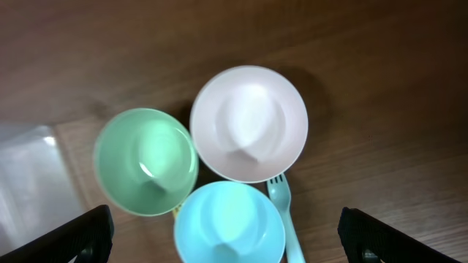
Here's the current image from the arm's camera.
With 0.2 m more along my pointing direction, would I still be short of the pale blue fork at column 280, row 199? No.
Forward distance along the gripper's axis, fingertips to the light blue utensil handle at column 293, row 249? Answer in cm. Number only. 13.0
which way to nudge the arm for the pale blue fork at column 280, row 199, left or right right
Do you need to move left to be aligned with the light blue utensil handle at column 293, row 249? No.
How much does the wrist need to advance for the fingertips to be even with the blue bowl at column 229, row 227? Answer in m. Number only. 0.149
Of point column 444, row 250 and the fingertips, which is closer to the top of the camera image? The fingertips.
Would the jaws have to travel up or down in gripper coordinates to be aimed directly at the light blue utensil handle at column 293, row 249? down
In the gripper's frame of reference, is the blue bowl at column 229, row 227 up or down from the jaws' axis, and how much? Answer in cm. down by 16.4
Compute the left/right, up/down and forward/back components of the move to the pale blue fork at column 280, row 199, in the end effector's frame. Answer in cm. right by 5.8, down by 12.5, forward by 15.6
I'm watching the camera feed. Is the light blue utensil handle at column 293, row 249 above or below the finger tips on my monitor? Below.
